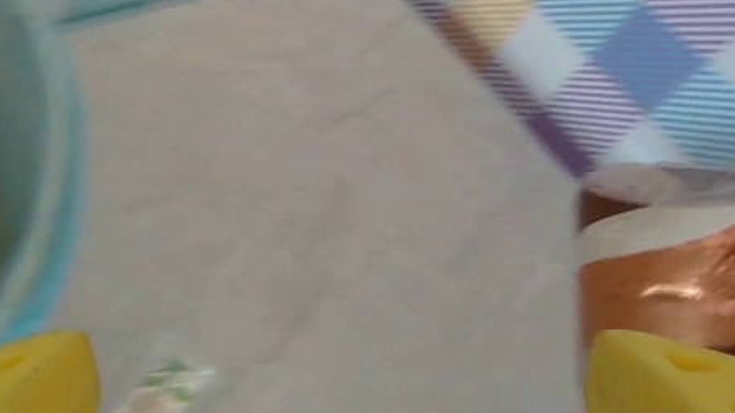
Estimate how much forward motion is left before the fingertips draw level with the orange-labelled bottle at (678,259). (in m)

0.081 m from the fingertips.

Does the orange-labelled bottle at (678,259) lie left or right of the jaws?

right

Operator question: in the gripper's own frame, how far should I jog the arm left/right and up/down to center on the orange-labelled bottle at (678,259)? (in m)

Move 0.098 m to the right and 0.045 m down.

